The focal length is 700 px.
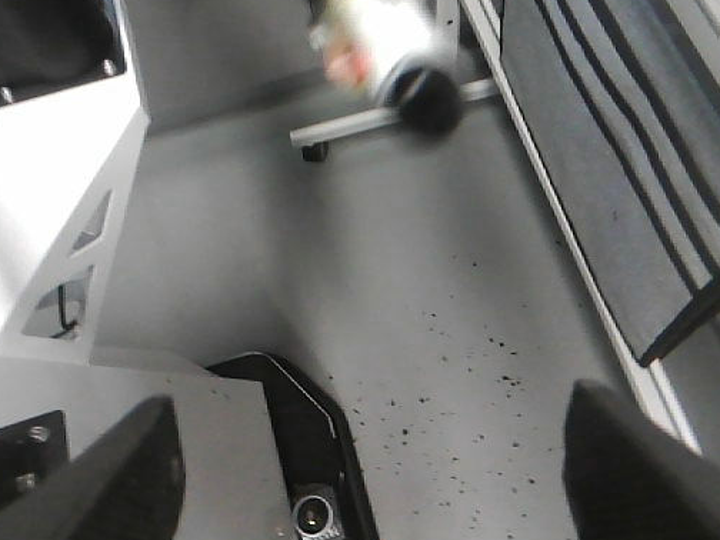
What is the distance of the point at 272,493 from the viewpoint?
2.799 ft

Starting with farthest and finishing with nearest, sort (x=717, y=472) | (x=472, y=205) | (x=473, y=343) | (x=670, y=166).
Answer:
(x=472, y=205) > (x=473, y=343) > (x=670, y=166) > (x=717, y=472)

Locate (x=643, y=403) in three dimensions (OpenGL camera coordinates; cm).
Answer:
(27.4, -12.9, -67.9)

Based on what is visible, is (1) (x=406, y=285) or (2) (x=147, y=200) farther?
(2) (x=147, y=200)

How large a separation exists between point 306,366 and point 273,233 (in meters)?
0.25

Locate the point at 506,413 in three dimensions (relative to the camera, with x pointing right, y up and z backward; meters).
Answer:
(0.223, -0.218, -1.069)

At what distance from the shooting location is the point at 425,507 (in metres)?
1.03

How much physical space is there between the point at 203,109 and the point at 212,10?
0.24 metres

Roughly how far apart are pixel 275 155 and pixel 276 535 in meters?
0.70

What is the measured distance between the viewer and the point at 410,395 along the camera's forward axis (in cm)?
109.5

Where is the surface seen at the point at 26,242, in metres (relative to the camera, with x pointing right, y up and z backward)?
(-0.229, 0.019, -0.488)

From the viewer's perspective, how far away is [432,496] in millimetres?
1035

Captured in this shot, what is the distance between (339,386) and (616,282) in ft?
1.87

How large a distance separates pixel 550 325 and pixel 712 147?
2.301ft

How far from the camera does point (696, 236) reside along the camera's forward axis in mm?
478

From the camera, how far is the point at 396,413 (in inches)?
42.78

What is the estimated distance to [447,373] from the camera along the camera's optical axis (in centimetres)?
110.2

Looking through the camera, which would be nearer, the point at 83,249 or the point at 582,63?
the point at 83,249

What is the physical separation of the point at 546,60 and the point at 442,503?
658 millimetres

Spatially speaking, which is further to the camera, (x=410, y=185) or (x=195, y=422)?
(x=410, y=185)

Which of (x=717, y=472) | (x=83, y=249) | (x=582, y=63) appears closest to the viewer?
(x=717, y=472)

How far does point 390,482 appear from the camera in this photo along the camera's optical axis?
1049 millimetres

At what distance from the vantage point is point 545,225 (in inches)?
46.34
